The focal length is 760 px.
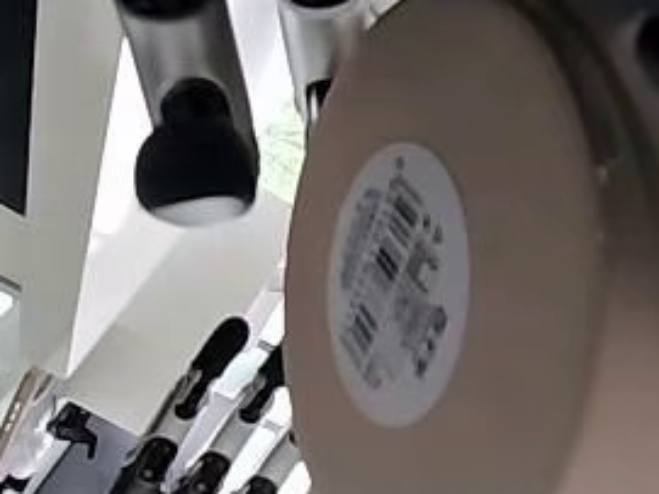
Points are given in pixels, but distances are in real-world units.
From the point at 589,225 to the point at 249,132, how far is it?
0.079 metres

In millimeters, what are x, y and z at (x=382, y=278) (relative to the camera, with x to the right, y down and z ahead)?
(7, 4, 100)

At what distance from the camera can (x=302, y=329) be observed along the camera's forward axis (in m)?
0.119

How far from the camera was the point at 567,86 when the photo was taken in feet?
0.240

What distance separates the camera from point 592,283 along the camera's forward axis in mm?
70

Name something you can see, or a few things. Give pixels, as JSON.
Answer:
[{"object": "mug", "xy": [572, 371]}]

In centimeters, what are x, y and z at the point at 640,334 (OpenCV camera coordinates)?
(3.0, 0.8, 7.1)

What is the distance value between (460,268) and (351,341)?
0.084 feet

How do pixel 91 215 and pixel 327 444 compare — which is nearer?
pixel 327 444

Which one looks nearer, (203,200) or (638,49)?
(638,49)

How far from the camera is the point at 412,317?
0.093 meters

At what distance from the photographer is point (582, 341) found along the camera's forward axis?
0.232ft

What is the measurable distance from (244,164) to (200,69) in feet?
0.054

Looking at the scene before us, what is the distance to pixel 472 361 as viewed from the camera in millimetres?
83

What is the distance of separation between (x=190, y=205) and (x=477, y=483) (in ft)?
0.239

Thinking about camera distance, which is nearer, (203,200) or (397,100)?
(397,100)

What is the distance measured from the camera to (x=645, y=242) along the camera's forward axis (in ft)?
0.229

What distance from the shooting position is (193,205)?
0.133 meters
